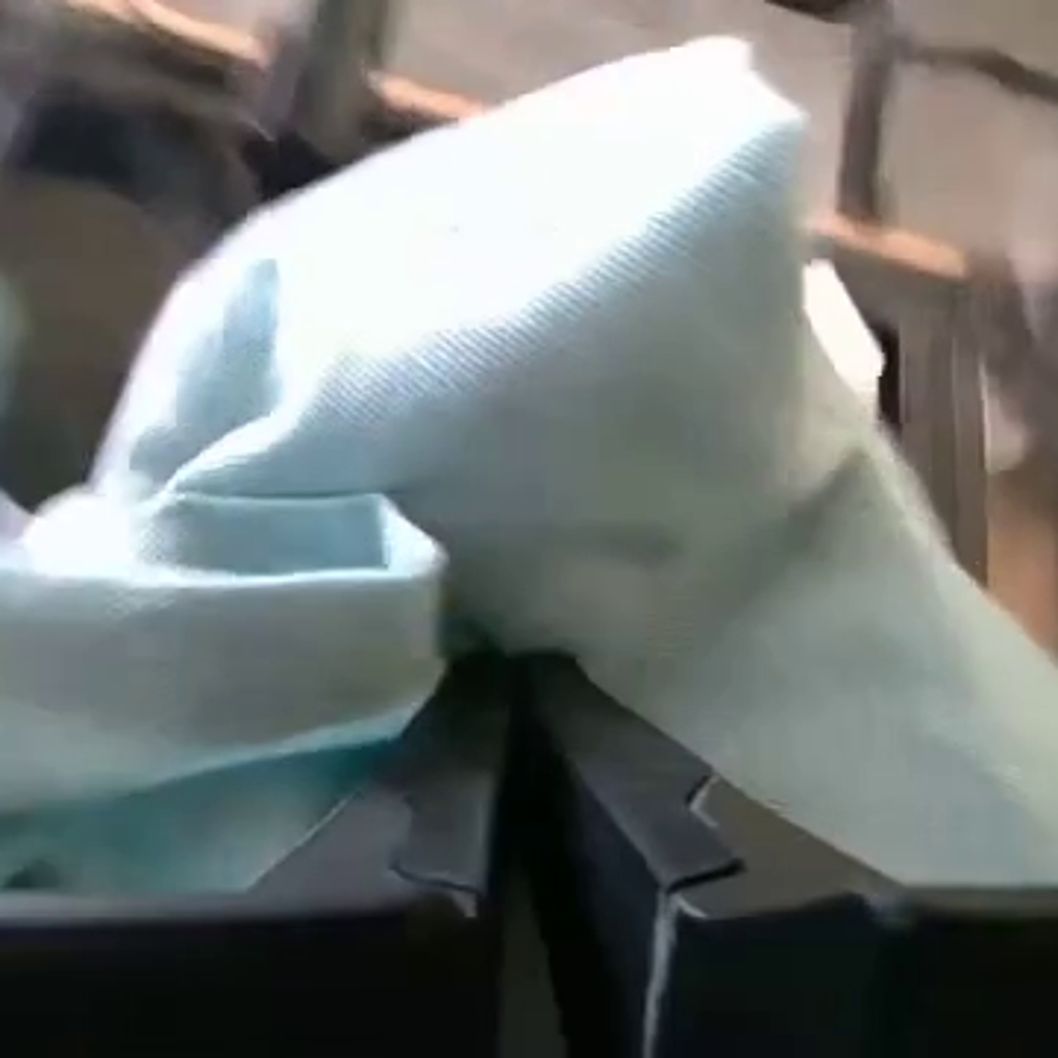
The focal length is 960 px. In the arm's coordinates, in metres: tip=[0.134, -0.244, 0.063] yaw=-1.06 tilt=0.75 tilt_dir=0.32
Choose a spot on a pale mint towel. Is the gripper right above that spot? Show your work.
Pale mint towel: pixel (442, 601)
Going straight down, the gripper lands at: (420, 772)
Error right in the picture ~ -0.011 m, after correcting for the viewing angle (in raw pixels, the point is right of the landing spot)
Error up in the picture ~ 0.006 m
Picture right, in the arm's axes = (cos(yaw), sin(yaw)) = (cos(-1.06), sin(-1.06)) = (0.489, -0.872)
Picture up, in the arm's axes = (-sin(yaw), cos(yaw)) = (0.872, 0.489)
Move = error right * picture right + error up * picture up = -0.011 * (0.489, -0.872) + 0.006 * (0.872, 0.489) = (0.000, 0.013) m
New position = tip + move = (0.134, -0.244) + (0.000, 0.013) = (0.134, -0.231) m
Distance to move = sqrt(0.000**2 + 0.013**2) = 0.013 m
Lined up (within 0.02 m)? 0.013 < 0.02, so yes
